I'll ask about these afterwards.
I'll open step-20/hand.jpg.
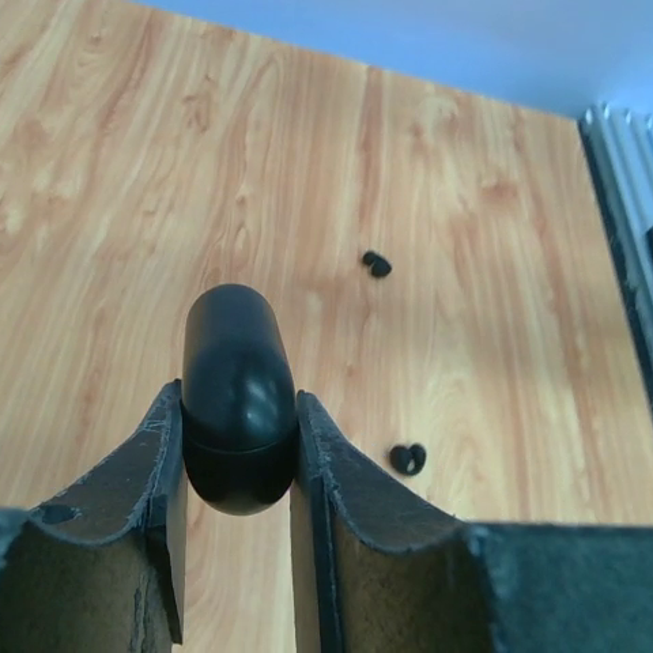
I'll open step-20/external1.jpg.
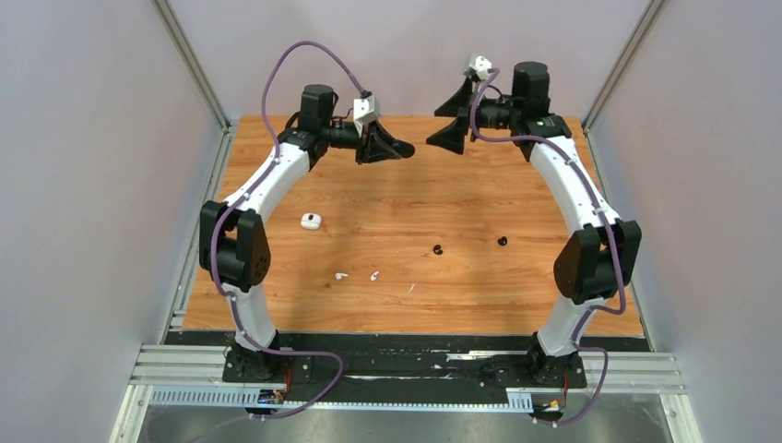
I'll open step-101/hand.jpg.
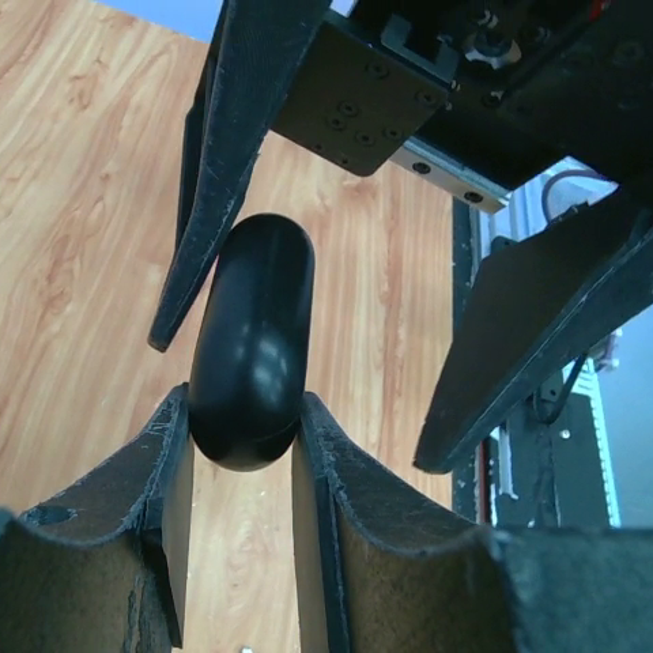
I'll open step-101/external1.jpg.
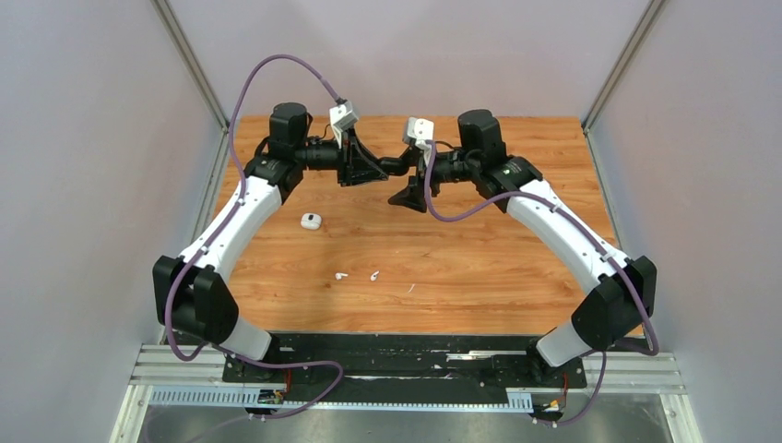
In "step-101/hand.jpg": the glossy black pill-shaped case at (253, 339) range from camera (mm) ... 119
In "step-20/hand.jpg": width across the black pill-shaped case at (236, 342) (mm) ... 23
